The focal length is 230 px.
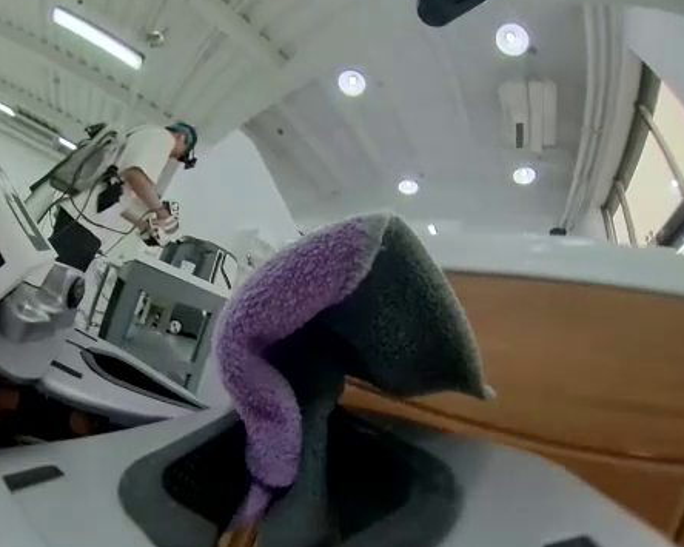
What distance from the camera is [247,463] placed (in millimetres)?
65

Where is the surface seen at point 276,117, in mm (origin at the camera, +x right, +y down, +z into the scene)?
(-1268, -3384, 4386)

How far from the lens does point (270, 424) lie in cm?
6.6

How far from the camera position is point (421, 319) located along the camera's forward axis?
78 mm

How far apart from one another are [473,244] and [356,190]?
21.319ft

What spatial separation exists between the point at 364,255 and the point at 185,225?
3.379 metres

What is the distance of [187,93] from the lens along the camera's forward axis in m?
1.954

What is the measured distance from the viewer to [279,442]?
0.216ft

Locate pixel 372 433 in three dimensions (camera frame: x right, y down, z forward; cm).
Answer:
(1.2, 5.2, 6.8)

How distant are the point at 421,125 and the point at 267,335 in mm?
5223

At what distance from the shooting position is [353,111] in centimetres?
415.2

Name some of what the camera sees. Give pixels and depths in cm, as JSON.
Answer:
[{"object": "cloth", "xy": [325, 339], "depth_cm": 9.1}]

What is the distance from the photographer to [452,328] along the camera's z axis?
0.076 meters

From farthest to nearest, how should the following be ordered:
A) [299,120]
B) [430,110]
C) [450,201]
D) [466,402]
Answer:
[450,201], [299,120], [430,110], [466,402]

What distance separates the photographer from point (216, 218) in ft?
10.303

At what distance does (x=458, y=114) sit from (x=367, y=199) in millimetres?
3124

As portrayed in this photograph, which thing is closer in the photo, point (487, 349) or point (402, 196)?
point (487, 349)
